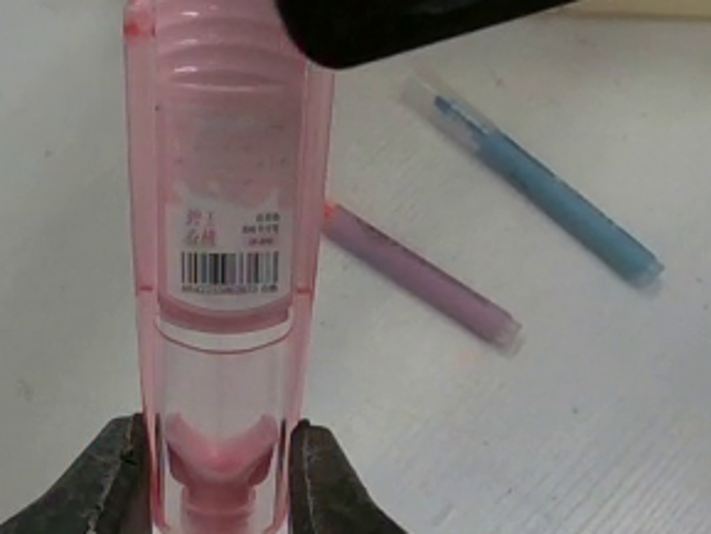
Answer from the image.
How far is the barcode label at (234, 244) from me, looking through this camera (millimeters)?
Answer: It's 124 mm away.
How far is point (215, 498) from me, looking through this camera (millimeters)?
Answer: It's 137 mm away.
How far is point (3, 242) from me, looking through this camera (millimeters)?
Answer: It's 352 mm away.
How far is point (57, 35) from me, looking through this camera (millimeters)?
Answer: It's 383 mm away.
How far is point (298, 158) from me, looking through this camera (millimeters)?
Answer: It's 125 mm away.
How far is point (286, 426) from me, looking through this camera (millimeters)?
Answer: It's 139 mm away.
